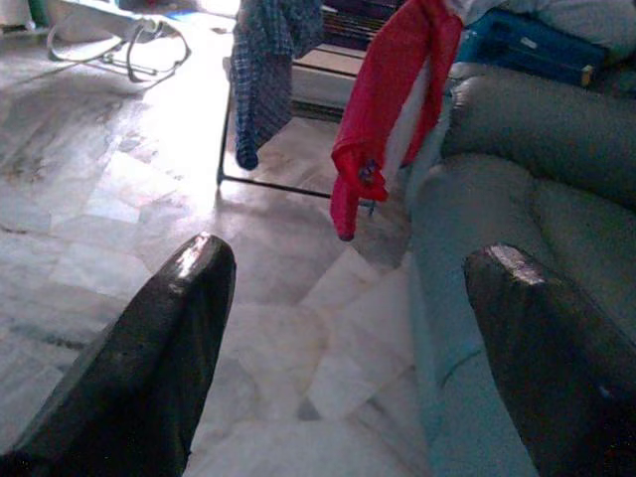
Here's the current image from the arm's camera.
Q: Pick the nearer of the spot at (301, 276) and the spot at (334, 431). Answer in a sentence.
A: In the comparison between the spot at (301, 276) and the spot at (334, 431), the closer to the camera is the spot at (334, 431).
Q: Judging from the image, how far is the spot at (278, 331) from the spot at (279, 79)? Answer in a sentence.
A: In the real scene, the spot at (278, 331) and the spot at (279, 79) are separated by 56.0 centimetres, point to point.
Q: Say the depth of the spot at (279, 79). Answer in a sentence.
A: The photo places the spot at (279, 79) at a depth of 81.2 centimetres.
